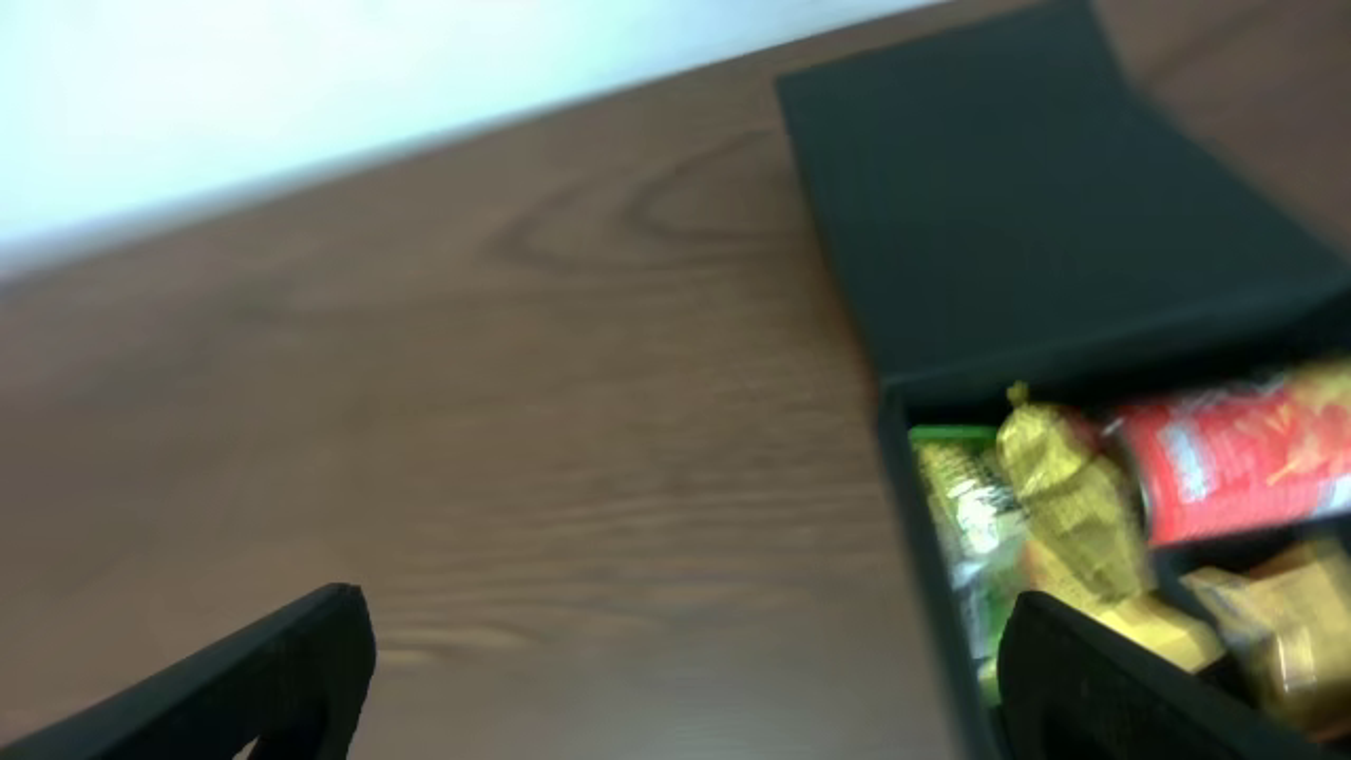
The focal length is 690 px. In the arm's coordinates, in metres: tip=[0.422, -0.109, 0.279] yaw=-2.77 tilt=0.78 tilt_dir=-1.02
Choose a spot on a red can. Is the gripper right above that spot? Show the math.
Red can: pixel (1240, 446)
Where the gripper would land: (770, 607)
Offset right in the picture ≈ 0.194 m
Offset up in the picture ≈ 0.063 m
Picture right, in the arm's axes = (cos(yaw), sin(yaw)) = (cos(-2.77), sin(-2.77)) = (-0.932, -0.363)
Picture up, in the arm's axes = (-sin(yaw), cos(yaw)) = (0.363, -0.932)
Move = offset right × picture right + offset up × picture up = 0.194 × (-0.932, -0.363) + 0.063 × (0.363, -0.932) = (-0.158, -0.129) m
New position = tip + move = (0.422, -0.109) + (-0.158, -0.129) = (0.264, -0.238) m
Length of the move = √((-0.158)² + (-0.129)²) = 0.204 m
Lined up (within 0.02 m)? 0.204 ≥ 0.02, so no
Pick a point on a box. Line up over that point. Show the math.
Box: pixel (1062, 260)
Where the gripper would land: (770, 607)
Offset right in the picture ≈ 0.147 m
Offset up in the picture ≈ 0.159 m
Picture right, in the arm's axes = (cos(yaw), sin(yaw)) = (cos(-2.77), sin(-2.77)) = (-0.932, -0.363)
Picture up, in the arm's axes = (-sin(yaw), cos(yaw)) = (0.363, -0.932)
Move = offset right × picture right + offset up × picture up = 0.147 × (-0.932, -0.363) + 0.159 × (0.363, -0.932) = (-0.079, -0.202) m
New position = tip + move = (0.422, -0.109) + (-0.079, -0.202) = (0.343, -0.311) m
Length of the move = √((-0.079)² + (-0.202)²) = 0.217 m
Lined up before the move (within 0.02 m)? 0.217 ≥ 0.02, so no
